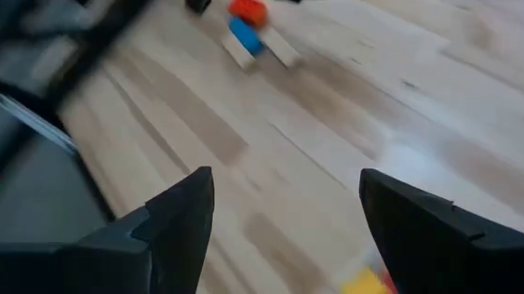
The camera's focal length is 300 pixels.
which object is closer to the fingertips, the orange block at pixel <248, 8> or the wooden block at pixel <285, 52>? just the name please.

wooden block

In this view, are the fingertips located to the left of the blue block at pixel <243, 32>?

no

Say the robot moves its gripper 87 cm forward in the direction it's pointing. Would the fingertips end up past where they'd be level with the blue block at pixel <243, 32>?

yes

